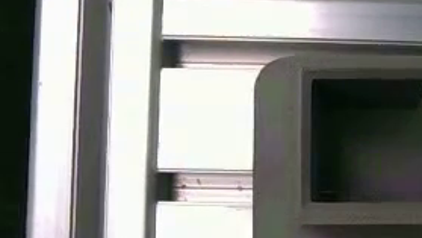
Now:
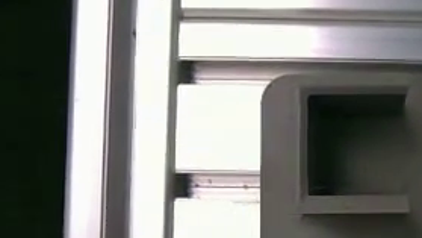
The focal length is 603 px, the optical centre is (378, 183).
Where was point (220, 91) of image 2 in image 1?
[209, 76]
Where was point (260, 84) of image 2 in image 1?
[255, 68]
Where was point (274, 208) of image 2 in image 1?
[270, 215]
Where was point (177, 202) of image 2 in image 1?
[160, 206]
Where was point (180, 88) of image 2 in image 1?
[164, 72]
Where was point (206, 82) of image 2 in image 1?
[194, 66]
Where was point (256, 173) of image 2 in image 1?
[250, 173]
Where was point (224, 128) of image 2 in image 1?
[214, 119]
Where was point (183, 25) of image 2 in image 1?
out of view
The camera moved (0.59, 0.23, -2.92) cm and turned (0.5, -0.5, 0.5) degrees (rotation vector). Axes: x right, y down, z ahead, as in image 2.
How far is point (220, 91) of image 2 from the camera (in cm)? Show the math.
Match in image 1: (209, 76)
Lens distortion: small
With the camera's turn undone = (209, 76) rotated by (-0.5, 0.5, -0.5) degrees = (214, 83)
Parallax in y = 83 − 91 = -8 px, too small to triangulate
Depth by eye ≈ 21.2 cm
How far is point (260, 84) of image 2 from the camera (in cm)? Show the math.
Match in image 1: (255, 68)
Lens distortion: small
With the camera's turn undone = (255, 68) rotated by (-0.5, 0.5, -0.5) degrees = (260, 75)
Parallax in y = 75 − 84 = -9 px, too small to triangulate
Depth by eye ≈ 21.4 cm
